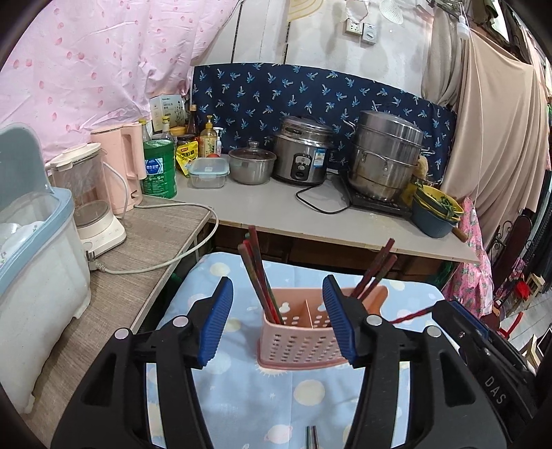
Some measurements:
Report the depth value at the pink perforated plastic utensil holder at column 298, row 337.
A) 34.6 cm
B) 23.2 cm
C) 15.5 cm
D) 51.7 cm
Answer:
B) 23.2 cm
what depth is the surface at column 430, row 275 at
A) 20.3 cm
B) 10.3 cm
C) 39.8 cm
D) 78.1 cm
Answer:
D) 78.1 cm
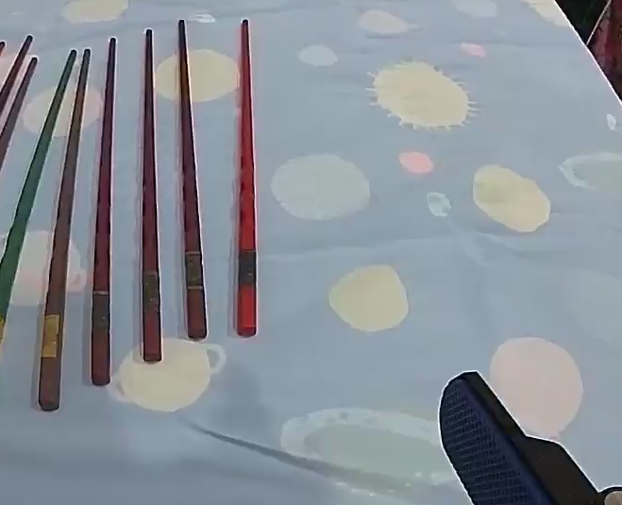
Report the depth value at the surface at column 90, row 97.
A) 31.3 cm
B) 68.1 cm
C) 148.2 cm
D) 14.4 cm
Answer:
A) 31.3 cm
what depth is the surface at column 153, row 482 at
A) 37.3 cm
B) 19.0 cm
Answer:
B) 19.0 cm
